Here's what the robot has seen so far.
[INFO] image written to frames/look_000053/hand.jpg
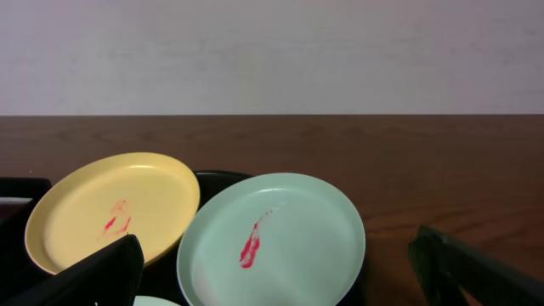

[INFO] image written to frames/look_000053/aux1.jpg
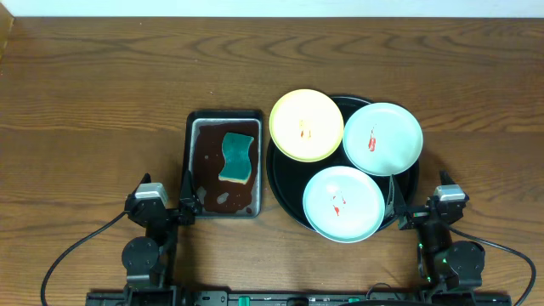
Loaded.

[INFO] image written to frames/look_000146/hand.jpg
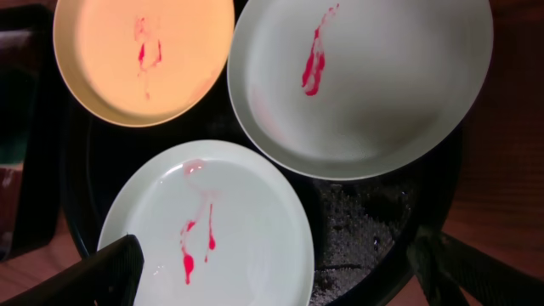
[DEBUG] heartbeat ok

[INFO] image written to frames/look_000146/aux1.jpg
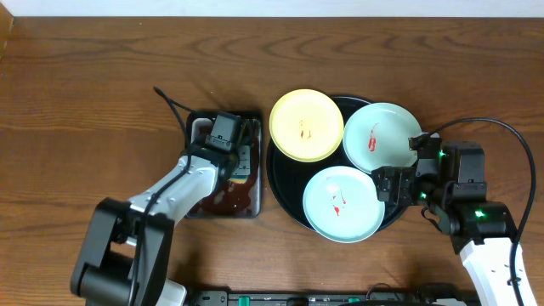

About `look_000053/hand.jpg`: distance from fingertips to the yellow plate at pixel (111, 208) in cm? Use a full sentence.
The yellow plate at pixel (111, 208) sits 30.2 cm from the gripper's fingertips.
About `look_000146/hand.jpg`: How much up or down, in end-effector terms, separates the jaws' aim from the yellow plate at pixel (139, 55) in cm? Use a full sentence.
To line the gripper up with the yellow plate at pixel (139, 55) in its own frame, it must move 4.6 cm up.
